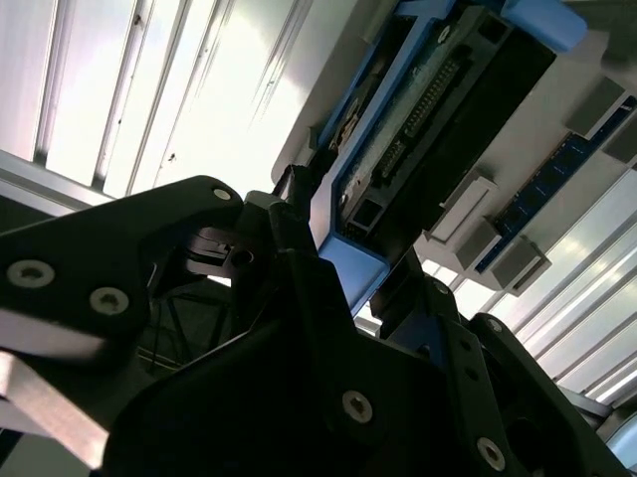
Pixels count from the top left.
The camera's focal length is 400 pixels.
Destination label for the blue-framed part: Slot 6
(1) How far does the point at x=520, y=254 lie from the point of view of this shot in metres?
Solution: 0.286 m.
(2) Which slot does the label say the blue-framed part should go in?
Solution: Slot 6
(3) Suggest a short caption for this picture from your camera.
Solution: Black gripper at a blue-framed part
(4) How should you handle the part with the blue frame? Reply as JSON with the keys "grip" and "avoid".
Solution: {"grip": "hold it by the blue frame with gentle, even pressure", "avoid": "touching the exposed connector or knocking it against the grey holder"}
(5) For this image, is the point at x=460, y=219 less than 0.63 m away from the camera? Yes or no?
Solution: Yes.
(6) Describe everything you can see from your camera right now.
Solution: A black gripper fastened with hex-socket screws fills the lower part of the view, with its fingers at a part that has a blue frame and a black body with a connector on it. Next to that part is a light grey holder with a dark blue strip set into it. Ribbed, shiny metal-looking surfaces show behind them, brightly lit at the upper left.
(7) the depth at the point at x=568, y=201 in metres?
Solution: 0.276 m.
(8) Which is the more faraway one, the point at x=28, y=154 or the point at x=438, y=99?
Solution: The point at x=28, y=154.
